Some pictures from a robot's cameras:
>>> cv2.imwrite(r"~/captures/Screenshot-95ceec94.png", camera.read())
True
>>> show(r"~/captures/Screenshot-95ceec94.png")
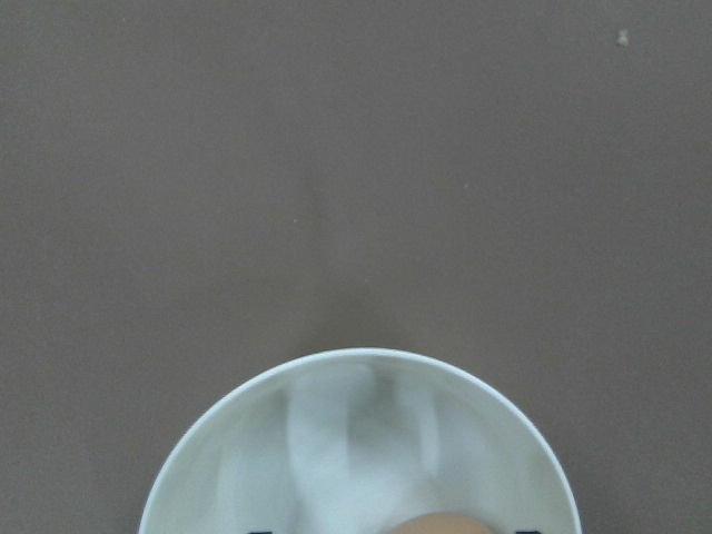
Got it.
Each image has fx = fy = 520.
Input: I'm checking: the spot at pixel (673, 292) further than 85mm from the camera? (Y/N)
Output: Y
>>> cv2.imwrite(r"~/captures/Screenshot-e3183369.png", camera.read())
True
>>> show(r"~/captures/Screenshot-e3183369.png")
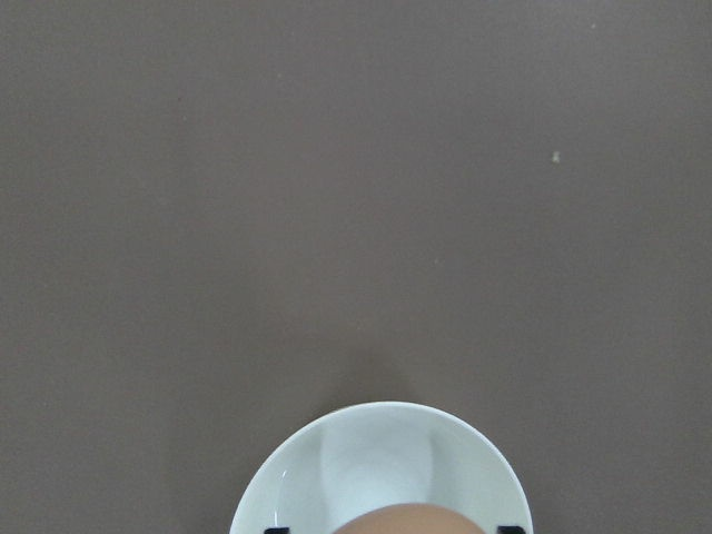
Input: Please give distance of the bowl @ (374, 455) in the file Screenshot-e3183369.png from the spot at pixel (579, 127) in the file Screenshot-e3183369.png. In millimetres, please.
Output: 187
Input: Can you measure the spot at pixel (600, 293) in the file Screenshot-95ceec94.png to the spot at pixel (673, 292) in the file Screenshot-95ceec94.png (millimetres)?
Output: 28
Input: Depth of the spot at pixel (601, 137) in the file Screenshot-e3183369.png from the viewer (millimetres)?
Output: 260
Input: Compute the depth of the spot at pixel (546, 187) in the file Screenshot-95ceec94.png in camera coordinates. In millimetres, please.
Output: 188
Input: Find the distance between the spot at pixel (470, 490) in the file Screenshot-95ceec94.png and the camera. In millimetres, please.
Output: 171
